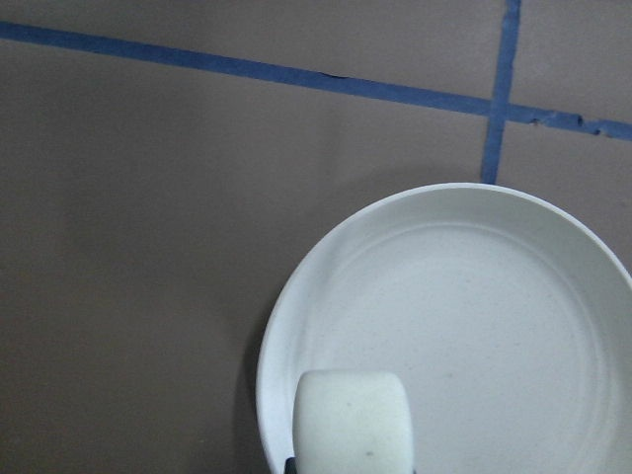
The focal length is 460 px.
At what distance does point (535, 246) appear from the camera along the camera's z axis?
0.249 m

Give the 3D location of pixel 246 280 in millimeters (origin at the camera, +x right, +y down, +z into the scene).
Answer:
(-39, 23, 256)

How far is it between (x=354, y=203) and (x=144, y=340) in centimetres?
13.9

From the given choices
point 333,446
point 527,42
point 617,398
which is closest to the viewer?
point 333,446

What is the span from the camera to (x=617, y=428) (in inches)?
9.58

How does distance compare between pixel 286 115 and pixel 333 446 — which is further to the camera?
pixel 286 115

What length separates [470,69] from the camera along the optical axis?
26.6 cm

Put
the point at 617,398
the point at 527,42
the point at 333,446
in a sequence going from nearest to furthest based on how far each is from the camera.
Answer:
the point at 333,446 < the point at 617,398 < the point at 527,42

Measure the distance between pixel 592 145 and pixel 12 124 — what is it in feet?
1.091

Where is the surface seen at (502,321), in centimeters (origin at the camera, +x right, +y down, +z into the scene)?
(10.2, 4.5, 25.3)

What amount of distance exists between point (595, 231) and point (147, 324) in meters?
0.258

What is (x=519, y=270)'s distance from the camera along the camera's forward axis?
0.253m

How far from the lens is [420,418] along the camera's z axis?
0.814 ft

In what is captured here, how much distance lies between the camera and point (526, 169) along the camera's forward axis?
26.3 centimetres

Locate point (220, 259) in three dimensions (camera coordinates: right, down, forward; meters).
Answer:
(-0.054, 0.011, 0.257)

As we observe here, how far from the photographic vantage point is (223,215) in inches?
10.19

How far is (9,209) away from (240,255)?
13.3 cm

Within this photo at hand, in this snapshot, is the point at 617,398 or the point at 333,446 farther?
the point at 617,398

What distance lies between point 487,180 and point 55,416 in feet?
0.896

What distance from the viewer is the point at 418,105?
264mm

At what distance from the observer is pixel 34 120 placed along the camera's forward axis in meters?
0.262

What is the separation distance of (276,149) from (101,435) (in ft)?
0.605
